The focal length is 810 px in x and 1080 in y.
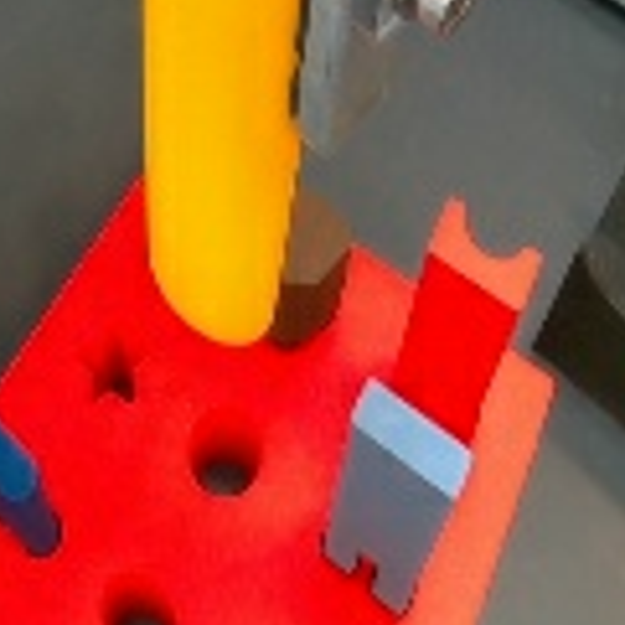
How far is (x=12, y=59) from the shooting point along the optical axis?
1.387ft

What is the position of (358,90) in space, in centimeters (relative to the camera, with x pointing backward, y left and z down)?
(-13.5, -0.8, -2.8)

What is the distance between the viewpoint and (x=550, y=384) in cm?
41.9

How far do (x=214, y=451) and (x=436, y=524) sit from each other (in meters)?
0.156

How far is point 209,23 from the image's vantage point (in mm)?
132

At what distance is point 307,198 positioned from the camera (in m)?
0.390

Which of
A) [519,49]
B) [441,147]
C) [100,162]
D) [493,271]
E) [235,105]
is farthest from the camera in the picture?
[519,49]

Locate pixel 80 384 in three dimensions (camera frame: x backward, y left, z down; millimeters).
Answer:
(-393, 114, 27)

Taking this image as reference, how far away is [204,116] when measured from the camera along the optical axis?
146 millimetres

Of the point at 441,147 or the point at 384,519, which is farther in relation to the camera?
the point at 441,147

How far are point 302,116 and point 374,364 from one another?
279 mm

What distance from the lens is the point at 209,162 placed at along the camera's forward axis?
0.505 feet

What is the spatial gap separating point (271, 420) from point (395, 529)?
0.095m

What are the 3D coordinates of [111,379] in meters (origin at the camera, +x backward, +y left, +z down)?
(-0.424, 0.107, 0.027)

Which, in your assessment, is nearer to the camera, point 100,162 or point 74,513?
point 74,513

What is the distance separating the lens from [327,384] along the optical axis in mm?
407

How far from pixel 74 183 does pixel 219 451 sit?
0.470 feet

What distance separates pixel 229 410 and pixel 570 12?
0.364 metres

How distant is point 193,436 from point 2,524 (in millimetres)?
93

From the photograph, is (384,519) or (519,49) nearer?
(384,519)

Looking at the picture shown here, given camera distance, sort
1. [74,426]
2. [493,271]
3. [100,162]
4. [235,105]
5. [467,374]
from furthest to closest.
1. [100,162]
2. [74,426]
3. [467,374]
4. [493,271]
5. [235,105]

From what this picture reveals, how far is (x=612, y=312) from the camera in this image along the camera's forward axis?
433 millimetres

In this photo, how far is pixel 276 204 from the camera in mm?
167
